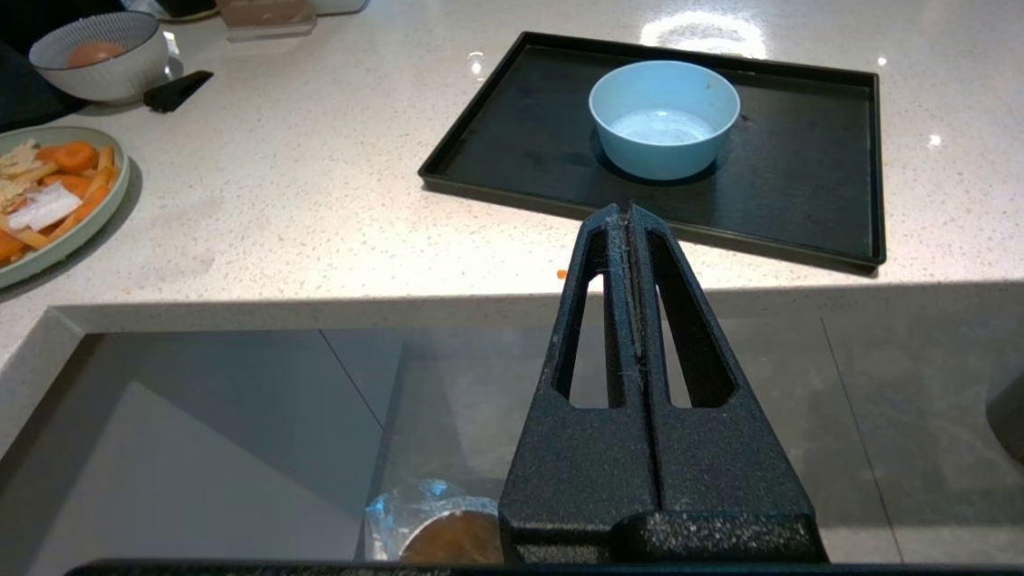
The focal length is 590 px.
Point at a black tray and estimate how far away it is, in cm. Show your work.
Position in the image: (784, 200)
Edges: (455, 122), (880, 173)
Size in the image = √((880 - 455)² + (173 - 122)²) = 428 px
True size ≈ 36.1 cm
Distance = focal length × true size / size in the image = 590 × 36.1 / 428 = 49.8 cm
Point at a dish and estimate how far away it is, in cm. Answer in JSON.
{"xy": [30, 248], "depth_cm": 44.6}
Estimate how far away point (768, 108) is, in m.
0.54
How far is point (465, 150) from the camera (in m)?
0.51
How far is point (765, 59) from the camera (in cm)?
60.5
